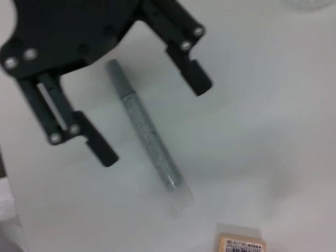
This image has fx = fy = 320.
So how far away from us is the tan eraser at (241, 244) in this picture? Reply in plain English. Approximately 22.3 centimeters.
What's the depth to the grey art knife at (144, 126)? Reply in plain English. Maybe 24.2 centimeters.
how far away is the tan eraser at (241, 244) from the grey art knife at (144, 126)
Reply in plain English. Roughly 10.9 centimeters.
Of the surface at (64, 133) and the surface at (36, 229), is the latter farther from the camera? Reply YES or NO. YES
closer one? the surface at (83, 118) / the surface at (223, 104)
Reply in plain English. The surface at (83, 118) is nearer.
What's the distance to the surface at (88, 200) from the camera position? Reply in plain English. I'd estimate 24.7 centimeters.
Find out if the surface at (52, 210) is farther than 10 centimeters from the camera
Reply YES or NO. YES
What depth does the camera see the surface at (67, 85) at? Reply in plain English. The surface at (67, 85) sits about 26.5 centimeters away.
